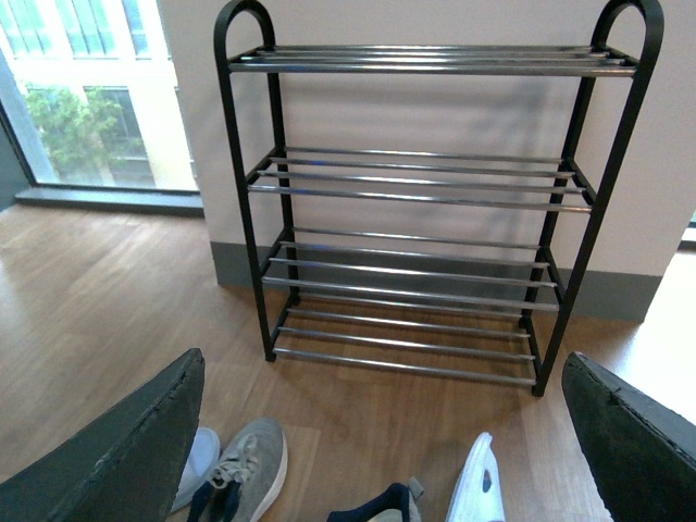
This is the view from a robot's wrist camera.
1. How far from the camera would you say the surface at (91, 472) is? I need it in centimeters. Leave out the unit.
6.2
2. What's the depth to the surface at (548, 117)? I need it in centimeters. Leave out the unit.
67.3
3. The surface at (431, 415) — depth? I need it in centimeters. Leave out the unit.
72.2
4. need distance the surface at (107, 191) to the surface at (431, 415)
I need it in centimeters. Leave out the unit.
134.9
5. what depth is the surface at (73, 221) at
I need it in centimeters. Leave out the unit.
135.7
6. How far from the camera would you say the surface at (608, 21) is? I need it in centimeters. Leave out the unit.
50.4
